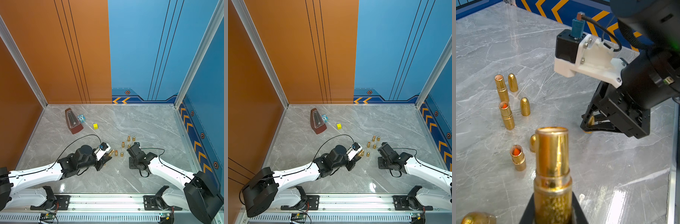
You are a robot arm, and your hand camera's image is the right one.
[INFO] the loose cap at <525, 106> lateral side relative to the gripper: left
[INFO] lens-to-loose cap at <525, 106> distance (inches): 10.7
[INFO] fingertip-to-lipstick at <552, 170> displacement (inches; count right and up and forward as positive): [0.0, 1.6, -0.6]
